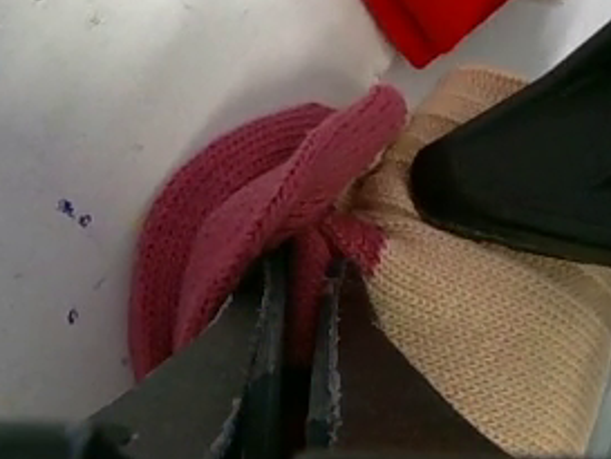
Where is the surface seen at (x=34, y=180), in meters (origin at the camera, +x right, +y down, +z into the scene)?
(-0.040, -0.007, 0.132)

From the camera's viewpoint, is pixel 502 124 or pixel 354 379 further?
pixel 502 124

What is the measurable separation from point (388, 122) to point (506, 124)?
22 millimetres

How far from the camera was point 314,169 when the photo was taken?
140mm

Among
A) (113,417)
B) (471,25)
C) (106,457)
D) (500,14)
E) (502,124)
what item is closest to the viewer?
(106,457)

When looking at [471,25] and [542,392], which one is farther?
[471,25]

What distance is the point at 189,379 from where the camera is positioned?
93mm

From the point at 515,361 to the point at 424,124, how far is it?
1.97 inches

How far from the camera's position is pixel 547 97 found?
0.153 m

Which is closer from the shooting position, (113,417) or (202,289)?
(113,417)

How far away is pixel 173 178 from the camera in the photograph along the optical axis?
14.9cm

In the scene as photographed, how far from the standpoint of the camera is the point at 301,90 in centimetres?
16.7

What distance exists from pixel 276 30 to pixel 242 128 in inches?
0.81

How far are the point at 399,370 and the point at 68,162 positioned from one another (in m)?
0.066

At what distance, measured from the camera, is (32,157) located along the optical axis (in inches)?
5.15

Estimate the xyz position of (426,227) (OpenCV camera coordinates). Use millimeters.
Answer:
(21, -1, 154)

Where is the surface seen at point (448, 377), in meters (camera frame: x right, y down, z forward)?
(0.023, 0.024, 0.143)

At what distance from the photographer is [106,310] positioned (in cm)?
14.4

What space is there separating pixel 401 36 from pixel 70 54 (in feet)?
0.236

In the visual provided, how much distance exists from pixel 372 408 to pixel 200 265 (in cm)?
6.1

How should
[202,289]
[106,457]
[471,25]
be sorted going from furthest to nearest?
1. [471,25]
2. [202,289]
3. [106,457]

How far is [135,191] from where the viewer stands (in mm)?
145

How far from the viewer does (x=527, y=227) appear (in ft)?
0.473
